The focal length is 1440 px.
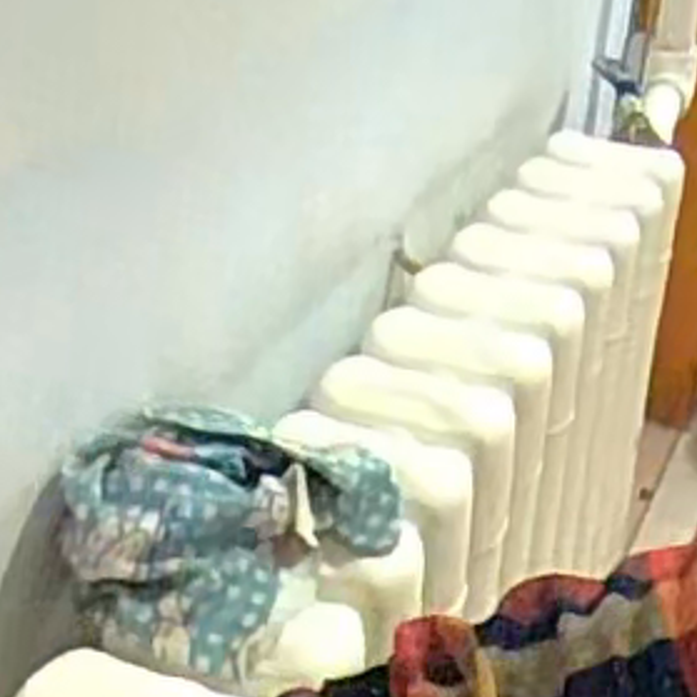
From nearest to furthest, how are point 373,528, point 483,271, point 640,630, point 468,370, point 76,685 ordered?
point 640,630
point 76,685
point 373,528
point 468,370
point 483,271

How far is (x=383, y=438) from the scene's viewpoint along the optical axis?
2.095 ft

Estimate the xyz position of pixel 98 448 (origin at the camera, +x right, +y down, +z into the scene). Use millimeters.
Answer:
(-91, 37, 536)

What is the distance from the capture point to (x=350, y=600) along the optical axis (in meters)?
0.538

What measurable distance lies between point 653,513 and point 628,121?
1440 millimetres

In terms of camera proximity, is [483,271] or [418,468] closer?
[418,468]

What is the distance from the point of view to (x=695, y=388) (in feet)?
8.121

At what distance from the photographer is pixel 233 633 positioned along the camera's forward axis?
519 millimetres

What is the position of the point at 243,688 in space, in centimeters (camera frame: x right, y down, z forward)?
(-3.6, 11.8, 50.0)

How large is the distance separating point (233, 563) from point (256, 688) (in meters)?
0.052

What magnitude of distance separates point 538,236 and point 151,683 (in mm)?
424

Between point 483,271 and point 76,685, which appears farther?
point 483,271

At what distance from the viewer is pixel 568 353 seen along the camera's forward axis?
0.755 m

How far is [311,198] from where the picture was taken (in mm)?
755

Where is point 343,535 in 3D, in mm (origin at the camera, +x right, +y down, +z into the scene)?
(-2, 73, 564)

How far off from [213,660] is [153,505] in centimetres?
6.0

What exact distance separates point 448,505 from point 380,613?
8.2 centimetres

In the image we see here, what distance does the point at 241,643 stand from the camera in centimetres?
50.8

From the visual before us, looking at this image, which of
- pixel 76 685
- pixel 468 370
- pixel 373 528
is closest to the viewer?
pixel 76 685

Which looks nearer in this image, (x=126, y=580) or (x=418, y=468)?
(x=126, y=580)

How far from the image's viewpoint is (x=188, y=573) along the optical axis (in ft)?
1.721

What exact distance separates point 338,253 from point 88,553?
30.3cm

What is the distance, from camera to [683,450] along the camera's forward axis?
2458 mm
